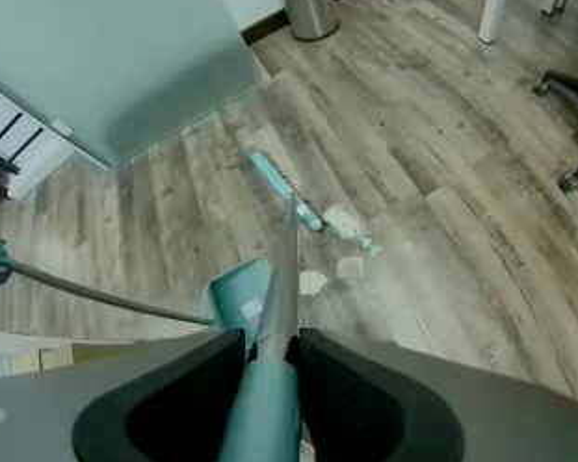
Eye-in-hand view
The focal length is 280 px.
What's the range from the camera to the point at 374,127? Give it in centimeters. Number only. 90.3
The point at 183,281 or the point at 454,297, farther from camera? point at 183,281
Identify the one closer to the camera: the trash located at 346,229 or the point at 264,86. trash located at 346,229
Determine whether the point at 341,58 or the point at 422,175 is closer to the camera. point at 422,175
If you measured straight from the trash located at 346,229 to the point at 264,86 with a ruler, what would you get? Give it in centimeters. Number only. 74.5
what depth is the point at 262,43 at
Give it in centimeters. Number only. 121.0
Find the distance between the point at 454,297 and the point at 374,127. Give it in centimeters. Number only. 59.6
